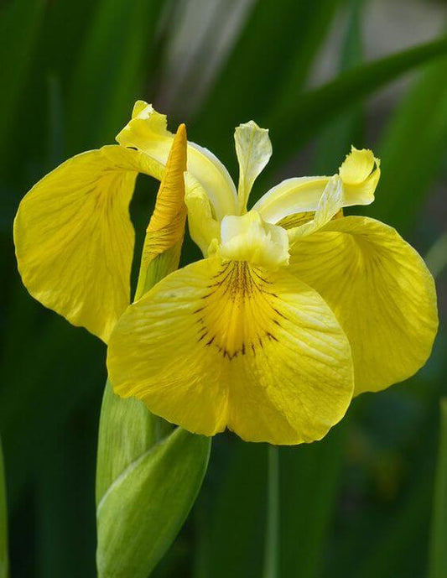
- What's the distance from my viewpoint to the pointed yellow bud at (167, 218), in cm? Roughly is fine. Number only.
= 25
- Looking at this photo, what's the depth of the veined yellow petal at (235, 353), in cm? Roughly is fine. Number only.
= 24
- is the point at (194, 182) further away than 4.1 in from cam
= yes
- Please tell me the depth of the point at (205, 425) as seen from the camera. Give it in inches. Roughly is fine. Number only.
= 10
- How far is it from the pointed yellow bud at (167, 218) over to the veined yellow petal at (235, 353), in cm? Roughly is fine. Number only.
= 3
